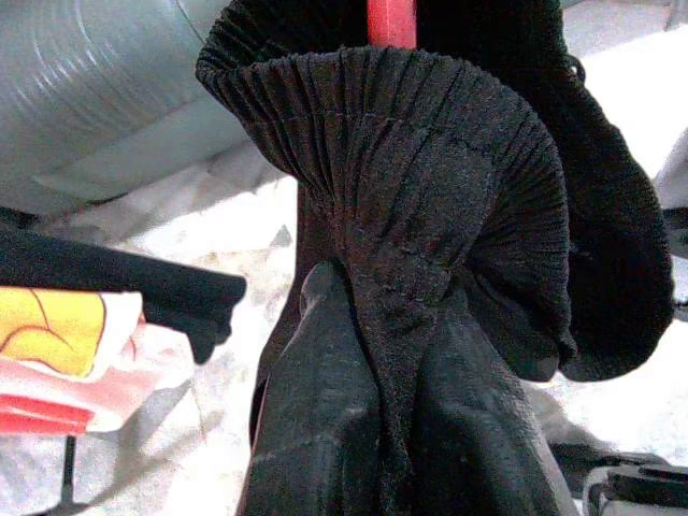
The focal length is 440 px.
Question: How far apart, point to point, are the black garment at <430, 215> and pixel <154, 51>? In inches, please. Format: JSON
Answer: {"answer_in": 28.0}

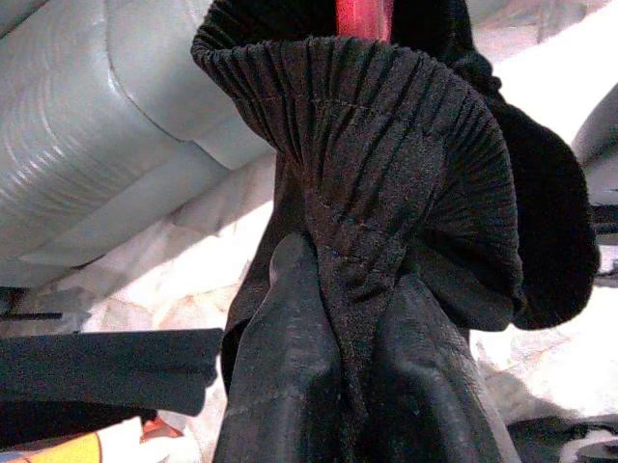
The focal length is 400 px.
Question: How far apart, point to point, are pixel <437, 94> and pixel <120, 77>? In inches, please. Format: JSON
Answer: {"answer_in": 26.9}

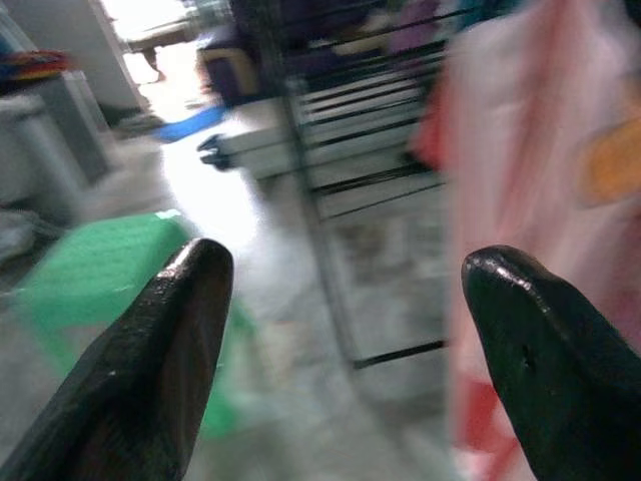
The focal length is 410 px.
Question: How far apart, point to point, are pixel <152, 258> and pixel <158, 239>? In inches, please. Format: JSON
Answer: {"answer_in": 2.0}

